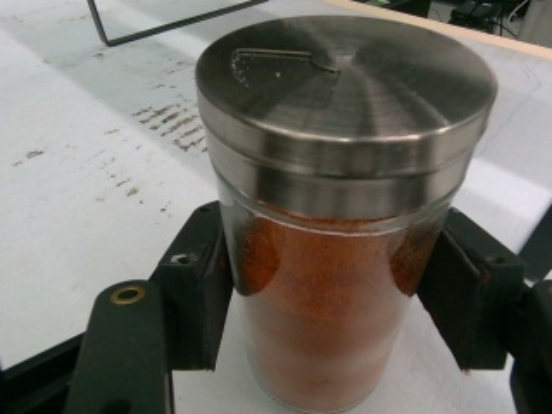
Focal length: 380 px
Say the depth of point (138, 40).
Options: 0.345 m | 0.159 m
0.345 m
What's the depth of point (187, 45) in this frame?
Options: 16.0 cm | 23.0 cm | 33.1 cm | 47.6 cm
33.1 cm
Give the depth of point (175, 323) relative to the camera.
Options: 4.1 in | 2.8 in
2.8 in
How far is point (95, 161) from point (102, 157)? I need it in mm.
4 mm
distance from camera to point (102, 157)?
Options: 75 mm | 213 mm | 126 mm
213 mm
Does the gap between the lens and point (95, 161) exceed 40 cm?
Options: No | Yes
No
